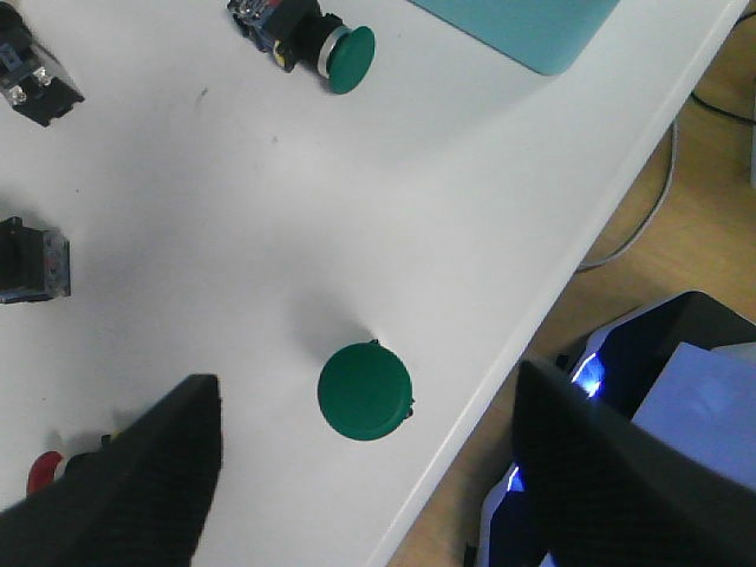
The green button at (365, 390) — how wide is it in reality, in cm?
3.7 centimetres
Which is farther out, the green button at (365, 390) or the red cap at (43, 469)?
the red cap
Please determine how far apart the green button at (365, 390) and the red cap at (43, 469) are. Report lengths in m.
0.171 metres
